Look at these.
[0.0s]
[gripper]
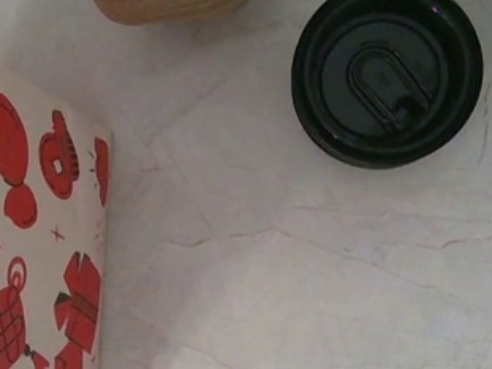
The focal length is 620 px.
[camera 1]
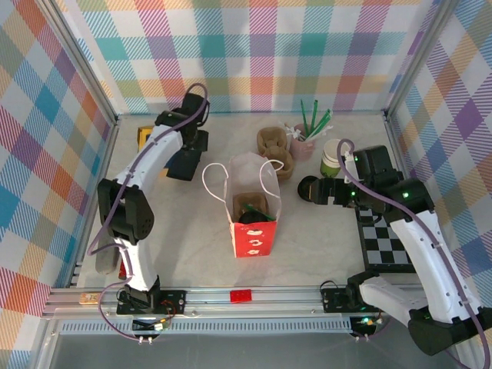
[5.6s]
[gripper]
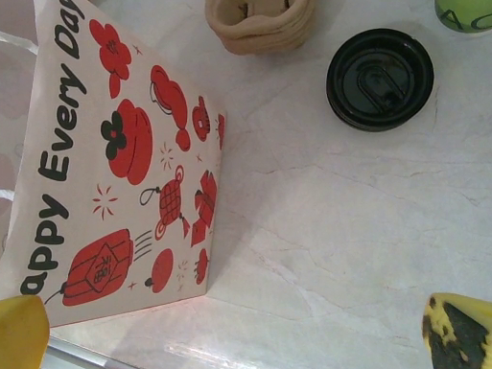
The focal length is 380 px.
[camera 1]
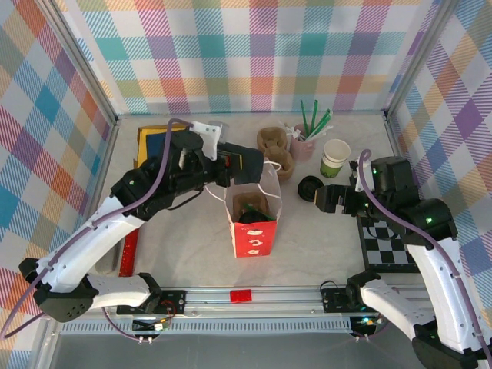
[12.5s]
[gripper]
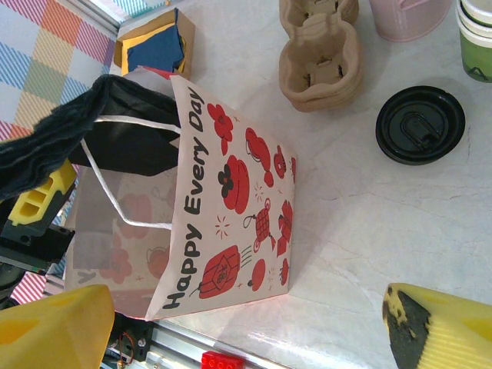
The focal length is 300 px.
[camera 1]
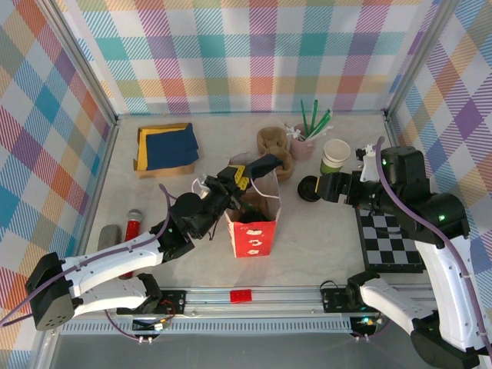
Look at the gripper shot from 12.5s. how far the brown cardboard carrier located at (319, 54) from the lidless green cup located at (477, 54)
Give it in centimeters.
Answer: 18.7 centimeters.
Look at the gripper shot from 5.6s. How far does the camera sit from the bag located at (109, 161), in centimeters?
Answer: 22.9 centimeters.
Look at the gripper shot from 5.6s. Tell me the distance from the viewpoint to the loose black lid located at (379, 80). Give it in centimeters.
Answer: 35.7 centimeters.
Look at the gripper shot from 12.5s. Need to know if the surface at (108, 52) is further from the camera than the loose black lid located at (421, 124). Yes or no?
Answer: Yes.
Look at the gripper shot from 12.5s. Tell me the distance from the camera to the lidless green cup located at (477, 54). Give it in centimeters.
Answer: 30.2 centimeters.
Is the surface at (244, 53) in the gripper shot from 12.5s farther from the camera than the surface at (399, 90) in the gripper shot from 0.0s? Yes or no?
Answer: Yes.
